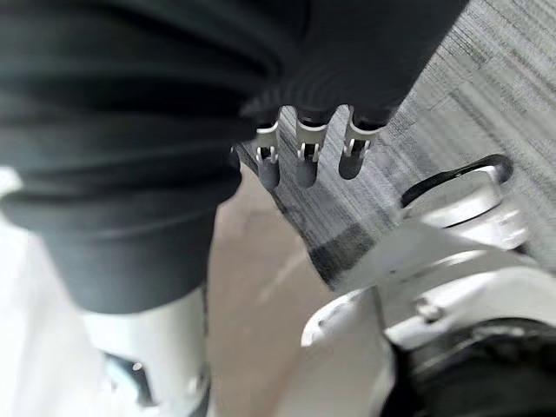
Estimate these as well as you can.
* **the spot at (x=527, y=80) to the grey floor near (x=486, y=77) straight line:** 68 mm.
